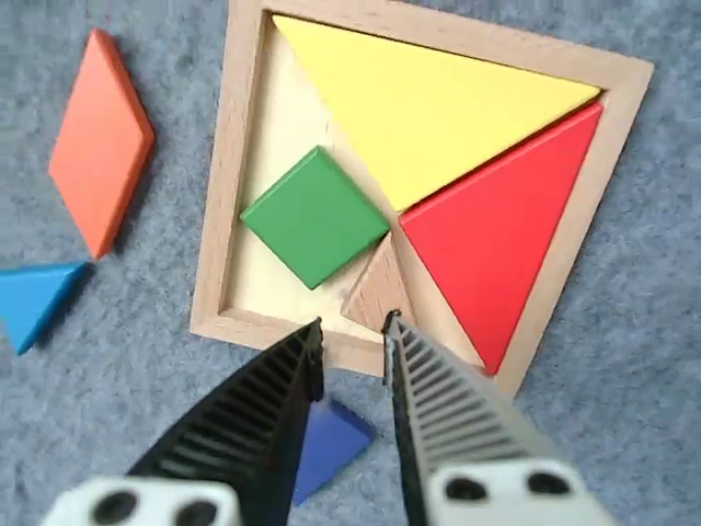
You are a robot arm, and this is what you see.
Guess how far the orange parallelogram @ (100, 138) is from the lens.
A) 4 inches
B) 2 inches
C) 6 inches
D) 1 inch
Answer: C) 6 inches
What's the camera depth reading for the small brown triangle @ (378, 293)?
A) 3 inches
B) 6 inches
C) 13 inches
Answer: B) 6 inches
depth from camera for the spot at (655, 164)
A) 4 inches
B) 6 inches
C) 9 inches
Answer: B) 6 inches
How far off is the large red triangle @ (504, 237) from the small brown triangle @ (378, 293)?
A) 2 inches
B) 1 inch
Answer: A) 2 inches
